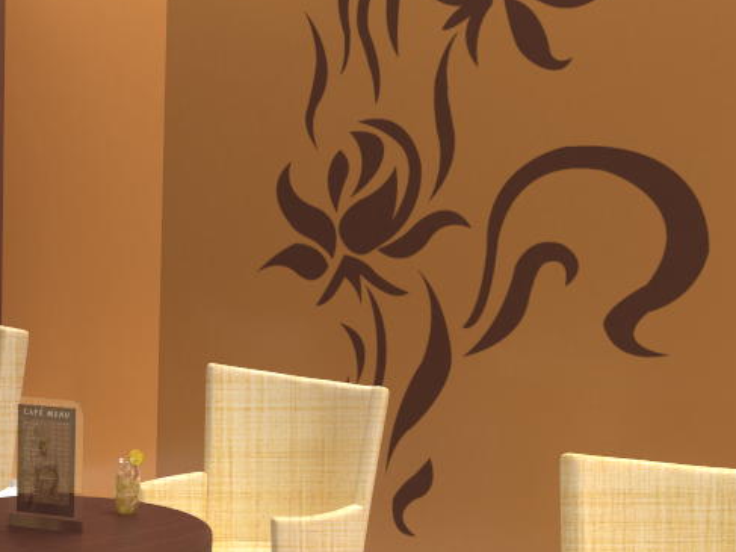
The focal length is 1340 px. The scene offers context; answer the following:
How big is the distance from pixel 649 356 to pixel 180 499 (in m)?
1.50

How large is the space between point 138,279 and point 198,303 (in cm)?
49

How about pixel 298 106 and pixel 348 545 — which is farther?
pixel 298 106

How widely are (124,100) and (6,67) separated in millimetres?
1183

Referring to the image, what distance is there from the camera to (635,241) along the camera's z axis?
3839mm

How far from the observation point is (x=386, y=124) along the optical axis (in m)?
4.65

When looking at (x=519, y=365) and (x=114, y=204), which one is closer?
(x=519, y=365)

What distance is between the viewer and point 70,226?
6358 mm

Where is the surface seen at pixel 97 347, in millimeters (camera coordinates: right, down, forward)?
(-1247, 329, 6172)

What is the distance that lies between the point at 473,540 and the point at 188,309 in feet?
6.00

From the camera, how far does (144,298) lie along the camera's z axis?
19.2 feet

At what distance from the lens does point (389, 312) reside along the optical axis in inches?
183

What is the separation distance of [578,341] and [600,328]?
0.09 metres

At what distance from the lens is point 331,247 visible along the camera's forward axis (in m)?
4.88

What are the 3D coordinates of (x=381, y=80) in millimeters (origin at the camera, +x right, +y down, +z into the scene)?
(47, -671, 4675)

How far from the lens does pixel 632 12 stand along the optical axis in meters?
3.86

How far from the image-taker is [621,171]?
153 inches

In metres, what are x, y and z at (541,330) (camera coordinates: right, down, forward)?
(0.53, 0.17, 4.11)

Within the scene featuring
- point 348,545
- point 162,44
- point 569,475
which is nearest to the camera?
point 569,475

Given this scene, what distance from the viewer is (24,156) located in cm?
671

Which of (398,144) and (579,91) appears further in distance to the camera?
(398,144)

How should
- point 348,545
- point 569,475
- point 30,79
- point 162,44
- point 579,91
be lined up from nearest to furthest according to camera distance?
point 569,475 → point 348,545 → point 579,91 → point 162,44 → point 30,79

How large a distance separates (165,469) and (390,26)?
7.28ft
